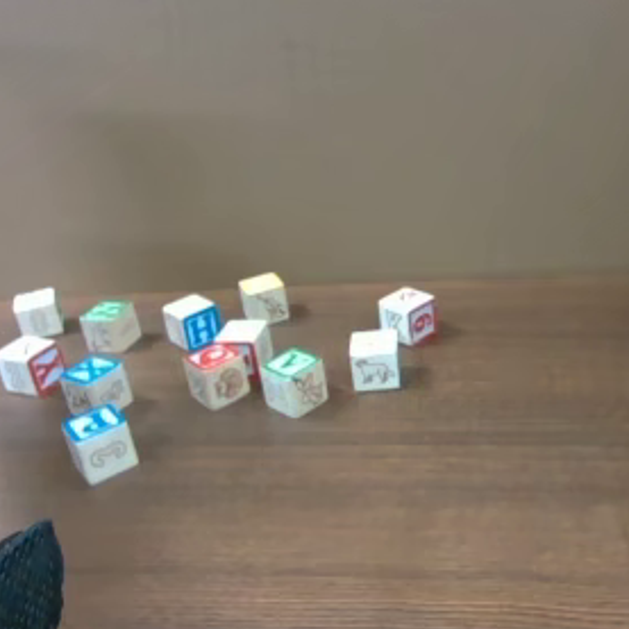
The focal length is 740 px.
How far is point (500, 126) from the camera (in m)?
0.57
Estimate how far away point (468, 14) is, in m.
0.54
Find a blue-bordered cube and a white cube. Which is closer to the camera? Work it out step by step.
Blue-bordered cube: at (94, 380), depth ≈ 46.3 cm
White cube: at (98, 437), depth ≈ 41.0 cm
Comparison: 41.0 < 46.3
Answer: white cube
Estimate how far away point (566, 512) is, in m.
0.36
